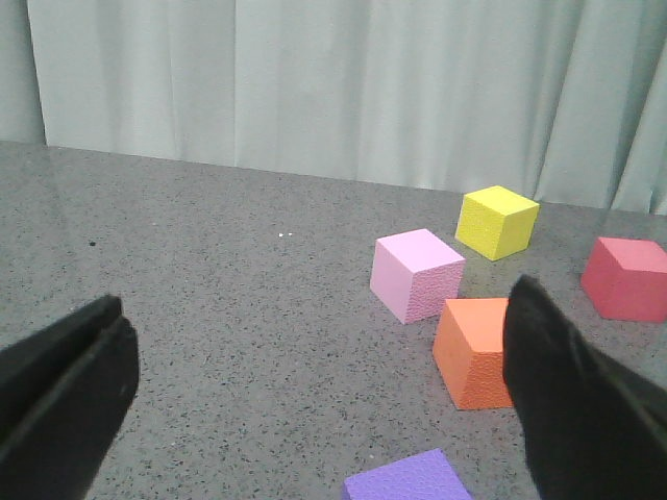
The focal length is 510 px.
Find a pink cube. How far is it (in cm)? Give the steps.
Pixel: (418, 270)
Endpoints: (383, 301), (443, 241)
Apparent size = √((443 − 383)² + (301 − 241)²) = 85 px
Physical size ≈ 8.1 cm
Distance from the camera = focal length × physical size ÷ apparent size = 510 × 8.1 ÷ 85 = 48.6 cm
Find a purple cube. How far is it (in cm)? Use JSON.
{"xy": [424, 476], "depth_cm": 27.5}
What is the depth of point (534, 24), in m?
0.641
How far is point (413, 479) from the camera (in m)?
0.273
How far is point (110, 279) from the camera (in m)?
0.502
